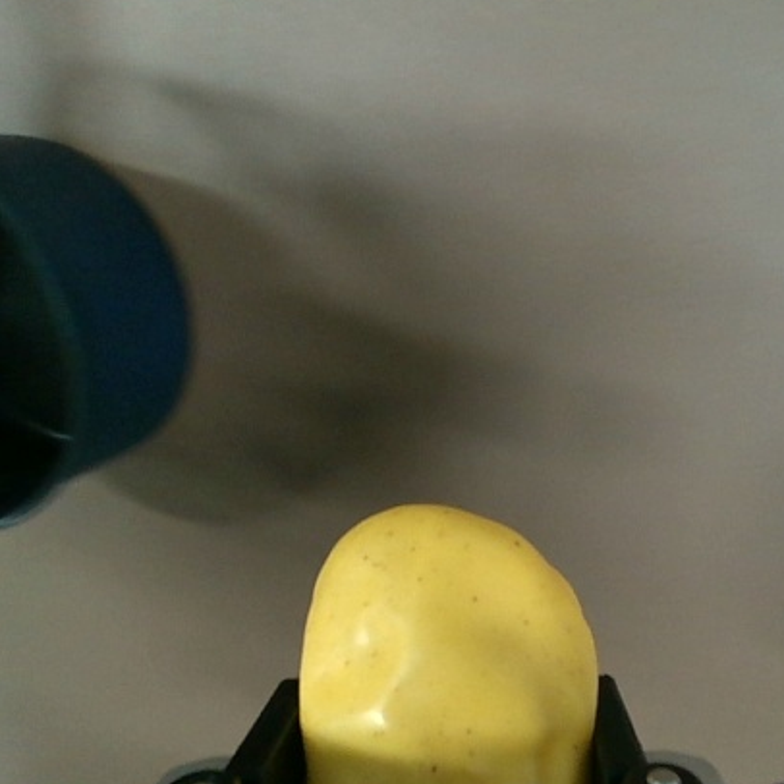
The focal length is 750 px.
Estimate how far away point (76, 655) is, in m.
0.453
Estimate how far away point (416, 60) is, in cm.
29.2
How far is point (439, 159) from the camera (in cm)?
30.3
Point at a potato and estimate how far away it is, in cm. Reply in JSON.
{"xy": [447, 671], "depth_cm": 11.9}
